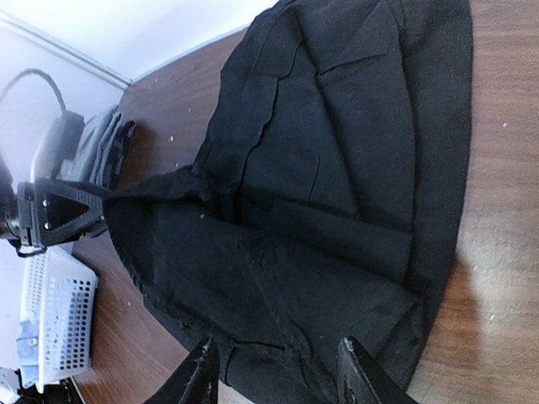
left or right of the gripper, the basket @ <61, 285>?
left
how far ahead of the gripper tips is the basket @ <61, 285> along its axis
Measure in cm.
20.2
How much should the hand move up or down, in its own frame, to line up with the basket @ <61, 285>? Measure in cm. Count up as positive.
-17.6
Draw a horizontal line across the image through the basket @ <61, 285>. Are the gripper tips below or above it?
below
